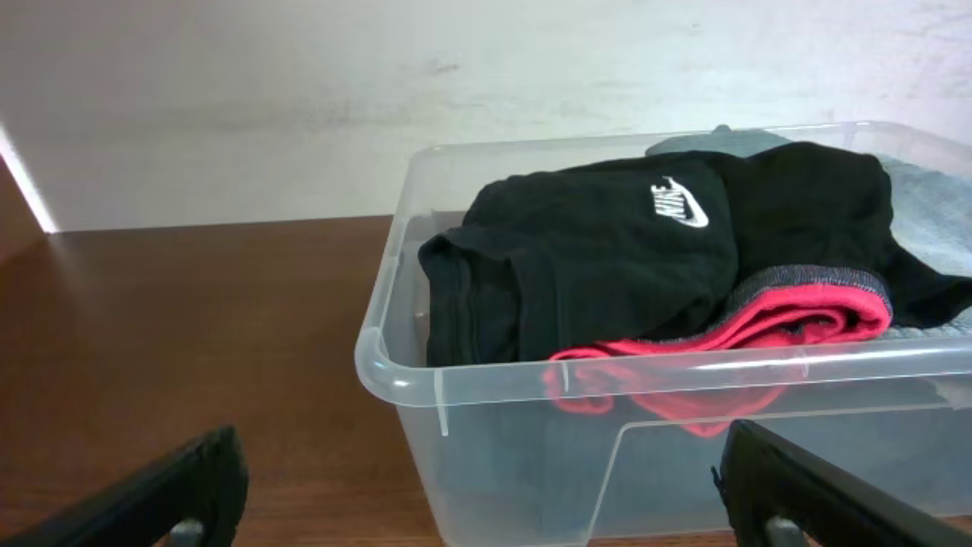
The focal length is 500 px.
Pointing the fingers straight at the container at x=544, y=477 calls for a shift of two centimetres right and ten centimetres down.
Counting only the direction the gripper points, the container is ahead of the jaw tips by eight centimetres.
